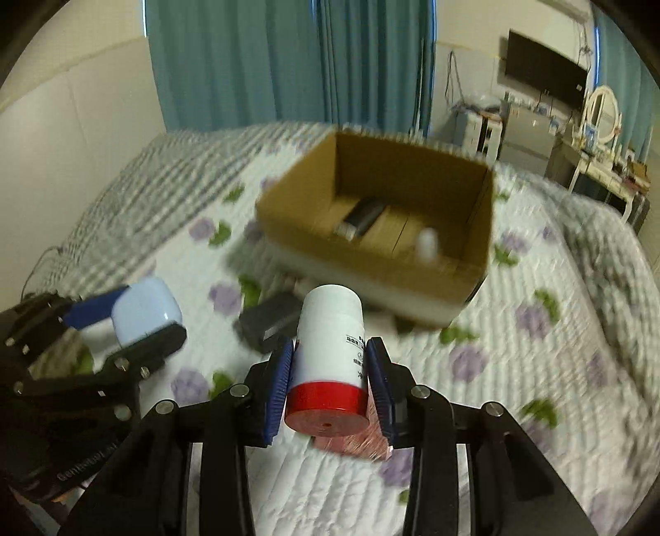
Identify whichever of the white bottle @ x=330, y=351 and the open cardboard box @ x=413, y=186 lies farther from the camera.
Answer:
open cardboard box
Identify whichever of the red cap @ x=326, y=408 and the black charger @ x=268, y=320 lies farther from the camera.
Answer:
black charger
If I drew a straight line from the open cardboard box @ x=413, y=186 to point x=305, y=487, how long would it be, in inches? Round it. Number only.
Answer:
15
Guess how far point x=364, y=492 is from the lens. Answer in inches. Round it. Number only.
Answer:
6
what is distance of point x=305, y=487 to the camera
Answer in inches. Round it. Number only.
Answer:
6
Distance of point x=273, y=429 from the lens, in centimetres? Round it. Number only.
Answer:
7
